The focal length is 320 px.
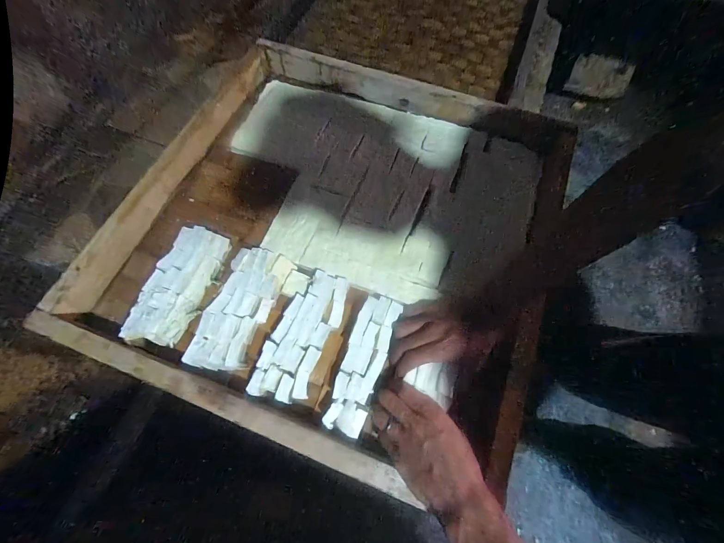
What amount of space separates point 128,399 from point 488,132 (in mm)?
739

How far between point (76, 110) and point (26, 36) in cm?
13.0

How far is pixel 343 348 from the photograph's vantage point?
43.7 centimetres

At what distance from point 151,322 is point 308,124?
0.40 metres

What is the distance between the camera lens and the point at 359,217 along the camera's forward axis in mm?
496

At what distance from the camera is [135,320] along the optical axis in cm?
42.5

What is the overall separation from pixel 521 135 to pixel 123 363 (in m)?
0.68

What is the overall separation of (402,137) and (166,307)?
458mm

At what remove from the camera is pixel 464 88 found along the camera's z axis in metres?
0.75

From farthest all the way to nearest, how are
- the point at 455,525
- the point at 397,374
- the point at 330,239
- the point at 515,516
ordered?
1. the point at 515,516
2. the point at 330,239
3. the point at 397,374
4. the point at 455,525

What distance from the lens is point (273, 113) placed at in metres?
0.58

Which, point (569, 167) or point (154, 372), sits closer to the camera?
point (154, 372)

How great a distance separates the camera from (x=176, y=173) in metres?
0.52

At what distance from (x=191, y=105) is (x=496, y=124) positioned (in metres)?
0.69

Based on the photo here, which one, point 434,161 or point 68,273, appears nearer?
point 68,273

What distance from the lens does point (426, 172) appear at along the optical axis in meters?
0.53

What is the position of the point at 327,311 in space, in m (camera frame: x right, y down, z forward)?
(-0.046, 0.053, 0.424)

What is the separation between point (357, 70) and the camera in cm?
58.5

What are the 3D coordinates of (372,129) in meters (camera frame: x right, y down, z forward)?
(0.018, -0.250, 0.555)

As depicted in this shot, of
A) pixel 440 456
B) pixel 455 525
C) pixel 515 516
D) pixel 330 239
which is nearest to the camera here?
pixel 455 525

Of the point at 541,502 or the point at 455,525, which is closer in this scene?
the point at 455,525

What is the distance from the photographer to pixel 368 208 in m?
0.50

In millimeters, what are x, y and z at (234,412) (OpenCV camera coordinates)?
(-146, 160, 361)
